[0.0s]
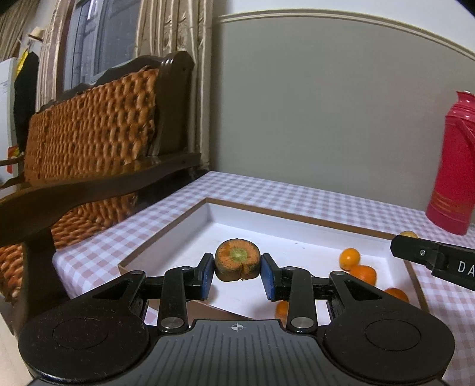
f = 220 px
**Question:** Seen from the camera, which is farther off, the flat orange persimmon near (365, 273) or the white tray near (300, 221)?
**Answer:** the white tray

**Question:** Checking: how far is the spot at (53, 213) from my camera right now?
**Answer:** 26.5 centimetres

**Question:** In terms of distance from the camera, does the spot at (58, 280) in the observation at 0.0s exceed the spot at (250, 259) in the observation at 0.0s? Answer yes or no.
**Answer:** yes

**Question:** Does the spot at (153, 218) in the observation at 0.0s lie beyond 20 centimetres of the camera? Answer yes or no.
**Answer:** yes

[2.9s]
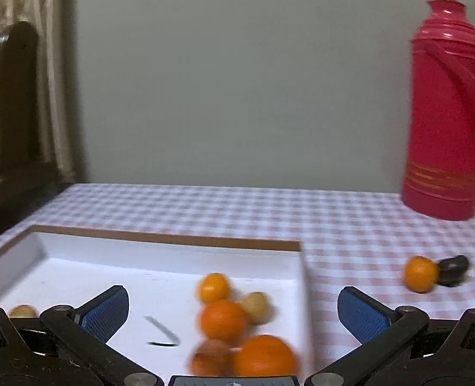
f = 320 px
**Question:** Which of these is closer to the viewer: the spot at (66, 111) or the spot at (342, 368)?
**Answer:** the spot at (342, 368)

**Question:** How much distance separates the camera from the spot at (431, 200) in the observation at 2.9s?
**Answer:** 44.4 centimetres

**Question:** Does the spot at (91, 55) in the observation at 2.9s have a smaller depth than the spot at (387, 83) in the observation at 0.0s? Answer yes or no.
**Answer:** no

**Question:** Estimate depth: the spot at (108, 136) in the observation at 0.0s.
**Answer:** 61.9 centimetres

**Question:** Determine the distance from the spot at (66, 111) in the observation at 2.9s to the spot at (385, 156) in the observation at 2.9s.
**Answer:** 70.3 centimetres

